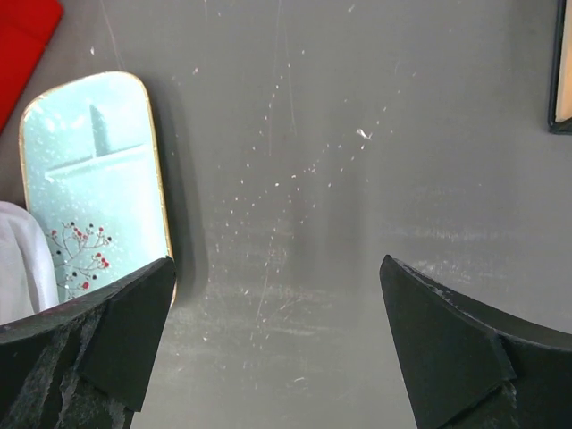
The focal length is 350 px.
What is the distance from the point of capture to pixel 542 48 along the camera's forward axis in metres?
0.26

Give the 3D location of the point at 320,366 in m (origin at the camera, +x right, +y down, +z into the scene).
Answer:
(0.028, 0.122, 0.286)

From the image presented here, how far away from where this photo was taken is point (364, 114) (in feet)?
0.93

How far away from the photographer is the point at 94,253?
1.051ft

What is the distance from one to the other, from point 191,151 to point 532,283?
0.961 feet

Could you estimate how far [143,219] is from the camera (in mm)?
310

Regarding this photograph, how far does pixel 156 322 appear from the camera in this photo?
0.423 feet

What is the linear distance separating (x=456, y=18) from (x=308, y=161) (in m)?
0.16

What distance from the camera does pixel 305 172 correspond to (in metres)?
0.29

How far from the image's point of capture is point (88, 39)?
1.112 ft

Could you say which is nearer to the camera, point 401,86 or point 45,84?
point 401,86

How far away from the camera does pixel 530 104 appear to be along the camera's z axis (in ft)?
0.85

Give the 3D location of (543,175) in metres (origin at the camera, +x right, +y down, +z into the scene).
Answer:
(0.190, -0.031, 0.255)

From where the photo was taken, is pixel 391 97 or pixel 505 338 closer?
pixel 505 338

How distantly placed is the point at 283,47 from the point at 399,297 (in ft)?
0.81

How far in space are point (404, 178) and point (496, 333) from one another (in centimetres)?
21.4

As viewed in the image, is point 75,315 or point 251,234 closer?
point 75,315

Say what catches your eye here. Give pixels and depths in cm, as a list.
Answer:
- tray (90,179): 32.3 cm
